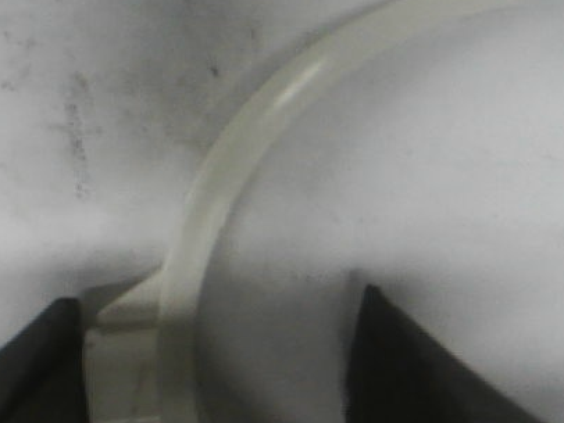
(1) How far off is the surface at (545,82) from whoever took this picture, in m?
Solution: 0.126 m, roughly.
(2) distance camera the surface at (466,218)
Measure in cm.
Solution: Somewhere near 12.8 cm.
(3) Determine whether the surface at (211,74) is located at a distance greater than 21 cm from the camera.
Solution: no
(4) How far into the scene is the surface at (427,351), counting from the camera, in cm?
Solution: Maybe 10.3 cm.
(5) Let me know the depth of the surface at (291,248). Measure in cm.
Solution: That's 12.5 cm.
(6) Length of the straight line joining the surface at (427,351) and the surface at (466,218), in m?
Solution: Roughly 0.034 m.
